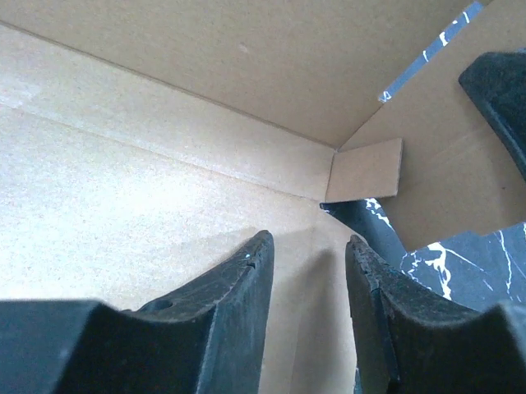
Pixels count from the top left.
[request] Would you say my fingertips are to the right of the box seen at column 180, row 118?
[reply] Yep
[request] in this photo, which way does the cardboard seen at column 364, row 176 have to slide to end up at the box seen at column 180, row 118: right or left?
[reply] Left
